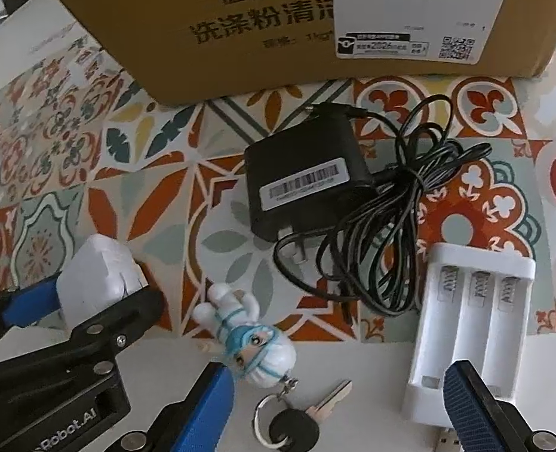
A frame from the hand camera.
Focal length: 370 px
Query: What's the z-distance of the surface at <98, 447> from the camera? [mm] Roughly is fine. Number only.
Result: 175
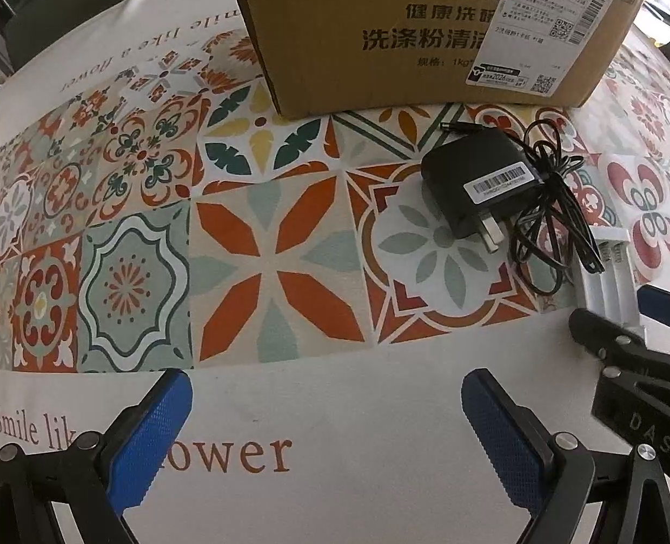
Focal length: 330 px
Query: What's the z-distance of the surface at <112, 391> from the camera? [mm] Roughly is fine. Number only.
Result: 154
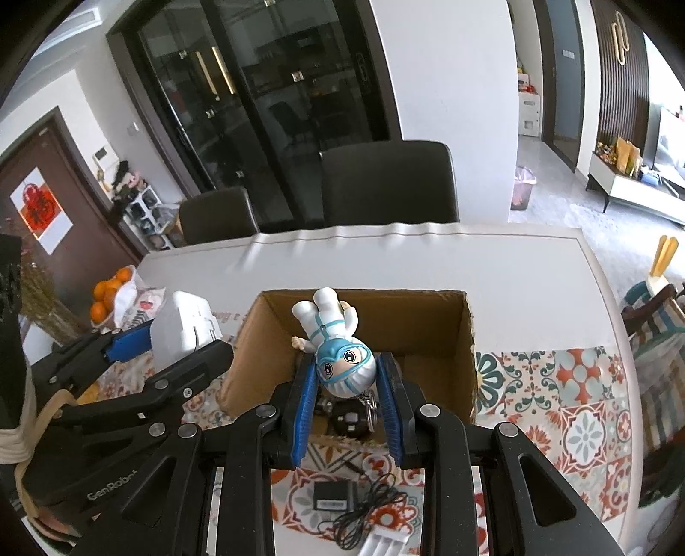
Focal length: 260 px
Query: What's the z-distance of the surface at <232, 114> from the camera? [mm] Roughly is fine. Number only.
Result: 1228
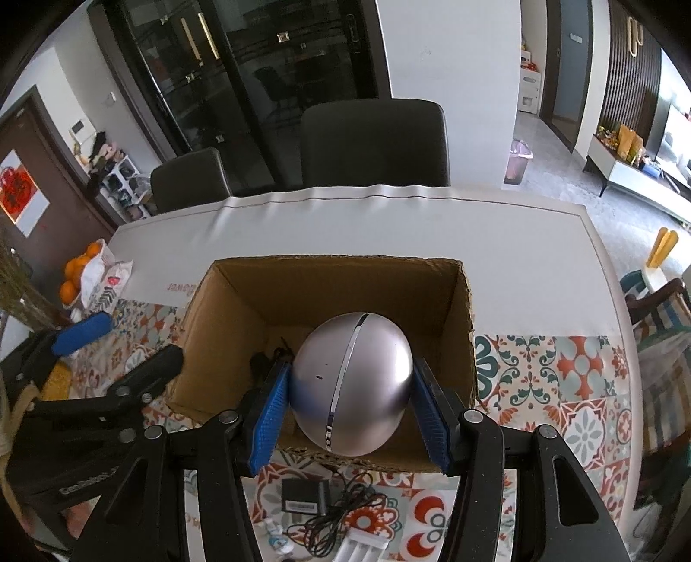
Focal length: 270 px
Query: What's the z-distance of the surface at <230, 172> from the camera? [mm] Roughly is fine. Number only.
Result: 1635
